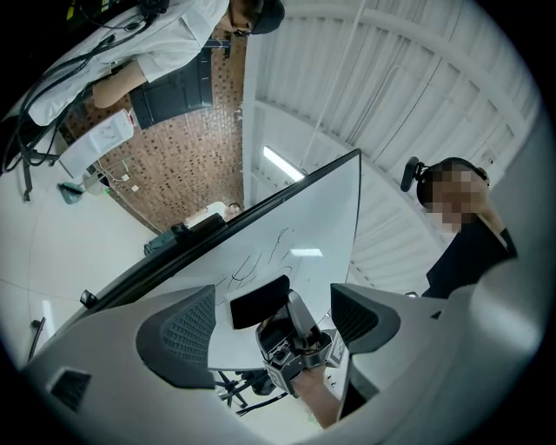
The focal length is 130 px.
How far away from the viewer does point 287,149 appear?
215.7cm

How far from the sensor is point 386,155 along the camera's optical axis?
3.798ft

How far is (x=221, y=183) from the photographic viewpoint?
280.2 cm

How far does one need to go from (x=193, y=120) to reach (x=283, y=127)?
141.2cm

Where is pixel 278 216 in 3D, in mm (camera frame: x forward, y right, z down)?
(249, 3, -7)

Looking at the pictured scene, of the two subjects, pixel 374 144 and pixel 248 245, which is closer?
pixel 248 245

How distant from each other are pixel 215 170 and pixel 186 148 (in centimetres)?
81.0

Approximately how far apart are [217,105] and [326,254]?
93.39 inches

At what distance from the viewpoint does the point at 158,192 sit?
1.77m

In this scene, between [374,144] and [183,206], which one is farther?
[183,206]

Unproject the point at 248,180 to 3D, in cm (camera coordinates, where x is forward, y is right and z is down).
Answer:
(339.6, -77.4, -108.2)

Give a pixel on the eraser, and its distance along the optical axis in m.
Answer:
(259, 302), 0.165 m

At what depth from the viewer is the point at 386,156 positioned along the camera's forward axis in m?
1.17

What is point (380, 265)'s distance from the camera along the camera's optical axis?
1.96m

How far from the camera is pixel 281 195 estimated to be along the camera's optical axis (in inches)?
9.50

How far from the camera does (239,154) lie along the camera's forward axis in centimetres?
256.1

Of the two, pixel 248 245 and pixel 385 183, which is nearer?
pixel 248 245

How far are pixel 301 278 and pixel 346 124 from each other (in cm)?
181.3
